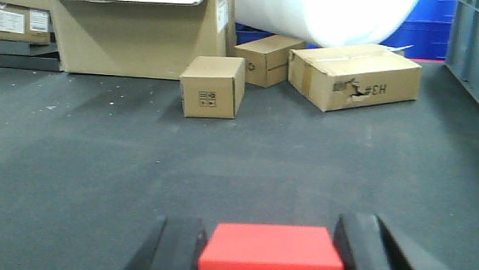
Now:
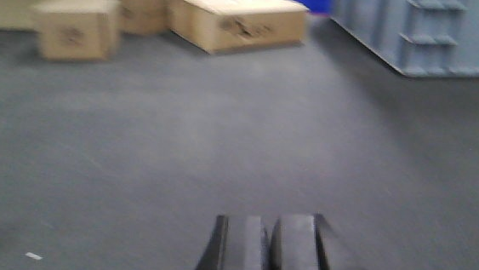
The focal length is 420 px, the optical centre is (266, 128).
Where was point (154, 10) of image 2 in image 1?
[275, 65]
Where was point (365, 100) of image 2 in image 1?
[478, 181]
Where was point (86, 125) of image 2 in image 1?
[221, 193]
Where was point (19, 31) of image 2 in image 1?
[163, 82]
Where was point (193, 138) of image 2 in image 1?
[310, 216]
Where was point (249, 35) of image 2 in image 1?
[363, 95]
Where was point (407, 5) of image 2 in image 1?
out of view
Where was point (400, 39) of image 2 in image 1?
out of view
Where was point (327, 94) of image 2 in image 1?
[439, 171]
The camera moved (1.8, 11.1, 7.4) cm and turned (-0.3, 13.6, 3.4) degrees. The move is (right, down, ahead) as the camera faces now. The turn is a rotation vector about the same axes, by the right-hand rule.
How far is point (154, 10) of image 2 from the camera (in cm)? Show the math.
In image 1: (275, 65)
Lens distortion: small
With the camera's turn undone = (275, 65) rotated by (0.3, -13.6, -3.4) degrees = (170, 64)
Shift in y = 64 − 10 = 54 px
Pixels from centre = 64 − 128 = -64 px
Depth = (focal length × move down − pixels from centre × move ahead) ÷ shift = (420 × 11.1 − (-64) × 7.4) ÷ 54 = (4662 − (-473.6)) ÷ 54 = 5135.6 ÷ 54 = 95.1 cm
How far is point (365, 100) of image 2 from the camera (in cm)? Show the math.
In image 1: (478, 181)
Lens distortion: small
With the camera's turn undone = (478, 181) rotated by (0.3, -13.6, -3.4) degrees = (367, 166)
Shift in y = 166 − 100 = 66 px
Pixels from centre = 166 − 128 = 38 px
Depth = (focal length × move down − pixels from centre × move ahead) ÷ shift = (420 × 11.1 − 38 × 7.4) ÷ 66 = (4662 − 281.2) ÷ 66 = 4380.8 ÷ 66 = 66.4 cm
